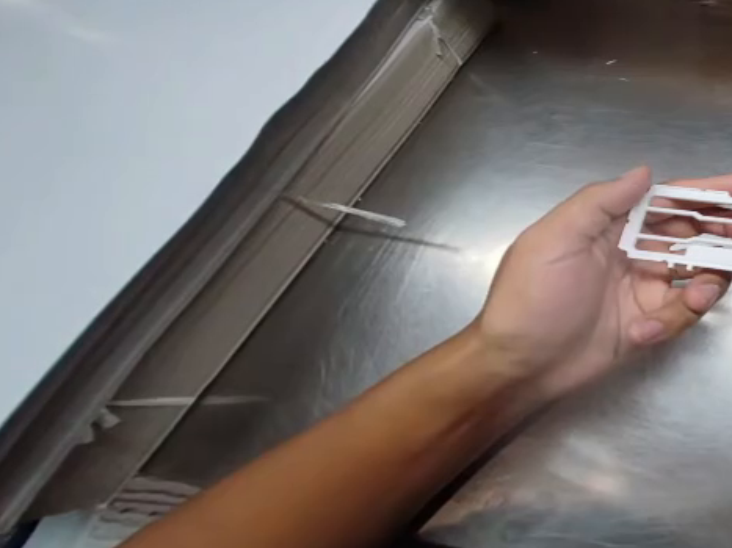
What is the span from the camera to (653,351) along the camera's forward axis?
0.281 meters

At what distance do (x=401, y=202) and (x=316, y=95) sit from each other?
0.102 metres

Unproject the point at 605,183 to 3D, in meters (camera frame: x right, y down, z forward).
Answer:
(0.079, -0.047, 0.199)

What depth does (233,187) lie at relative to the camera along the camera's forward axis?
0.362 meters

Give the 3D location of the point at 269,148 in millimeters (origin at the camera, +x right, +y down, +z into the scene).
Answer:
(-50, -93, 366)

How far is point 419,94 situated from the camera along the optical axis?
1.393ft

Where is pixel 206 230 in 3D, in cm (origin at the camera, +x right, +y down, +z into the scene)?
(-7.2, -3.3, 36.8)

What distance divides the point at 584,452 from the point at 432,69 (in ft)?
1.211

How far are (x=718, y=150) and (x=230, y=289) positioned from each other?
31.7 cm

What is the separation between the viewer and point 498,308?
0.206 meters

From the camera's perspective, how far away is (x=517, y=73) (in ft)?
1.383

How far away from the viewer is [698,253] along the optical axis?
0.183 meters

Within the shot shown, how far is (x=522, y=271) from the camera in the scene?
0.658ft

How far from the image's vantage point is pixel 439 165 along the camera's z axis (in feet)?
1.367

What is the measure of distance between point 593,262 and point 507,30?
36.4cm

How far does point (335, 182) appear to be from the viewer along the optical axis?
1.363 feet
